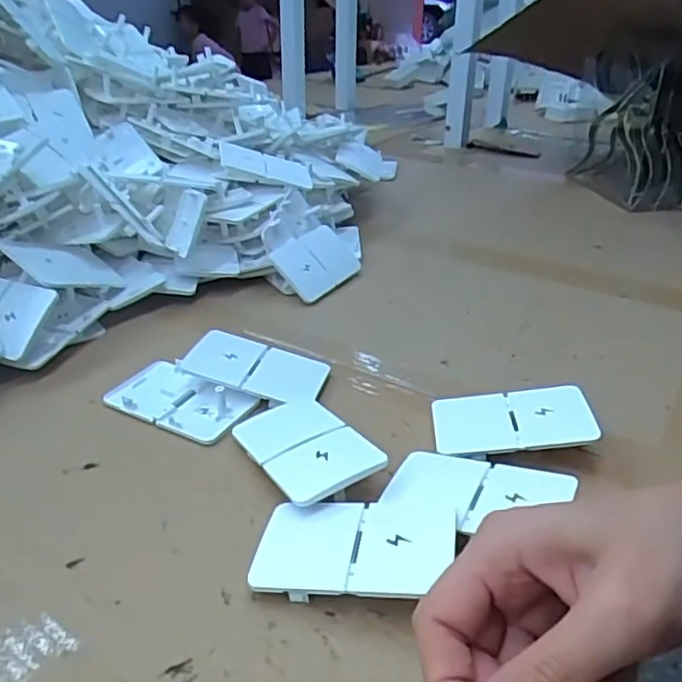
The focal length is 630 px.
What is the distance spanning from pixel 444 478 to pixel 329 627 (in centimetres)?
9.5

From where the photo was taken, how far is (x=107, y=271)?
1.629 ft

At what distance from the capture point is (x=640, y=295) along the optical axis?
54.7cm

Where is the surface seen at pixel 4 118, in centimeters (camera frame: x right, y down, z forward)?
(-27.0, -17.9, 50.6)

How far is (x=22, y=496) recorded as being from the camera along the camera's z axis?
0.325 meters

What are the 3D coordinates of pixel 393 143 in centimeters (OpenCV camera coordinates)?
(8.6, -32.2, 102.6)

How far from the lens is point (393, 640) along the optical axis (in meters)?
0.254

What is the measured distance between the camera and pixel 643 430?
37.3 cm

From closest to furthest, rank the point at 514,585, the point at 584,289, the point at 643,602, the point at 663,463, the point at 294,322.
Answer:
the point at 643,602 → the point at 514,585 → the point at 663,463 → the point at 294,322 → the point at 584,289

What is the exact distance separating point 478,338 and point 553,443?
148mm

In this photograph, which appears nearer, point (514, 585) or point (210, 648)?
point (514, 585)

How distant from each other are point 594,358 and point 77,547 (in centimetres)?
35.0

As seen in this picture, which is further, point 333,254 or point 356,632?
point 333,254

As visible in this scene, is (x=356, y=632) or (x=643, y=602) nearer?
(x=643, y=602)

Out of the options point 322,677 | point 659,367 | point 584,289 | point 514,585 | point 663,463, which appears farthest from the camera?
point 584,289

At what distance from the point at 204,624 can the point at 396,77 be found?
1580 millimetres

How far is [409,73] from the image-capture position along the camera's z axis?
1.623 meters

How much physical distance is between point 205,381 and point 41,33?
1.360 ft

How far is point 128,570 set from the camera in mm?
284

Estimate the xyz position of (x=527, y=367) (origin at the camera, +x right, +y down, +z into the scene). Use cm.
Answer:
(12.9, 1.8, 43.5)

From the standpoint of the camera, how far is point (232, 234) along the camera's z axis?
551 mm

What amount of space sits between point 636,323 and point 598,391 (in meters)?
0.110

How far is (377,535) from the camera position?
0.927 feet
